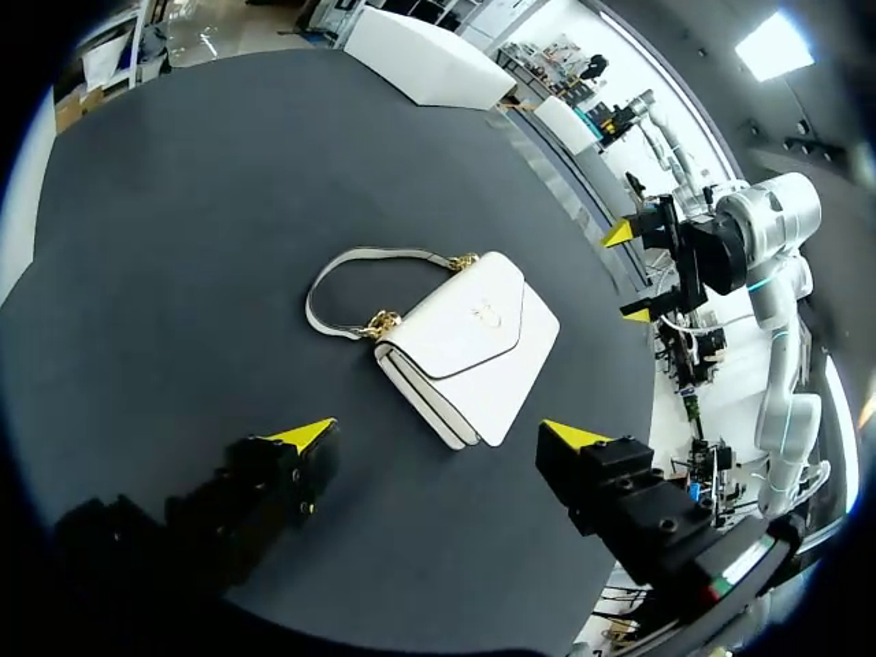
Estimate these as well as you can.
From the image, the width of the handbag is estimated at 0.235m.
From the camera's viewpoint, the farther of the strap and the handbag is the strap.
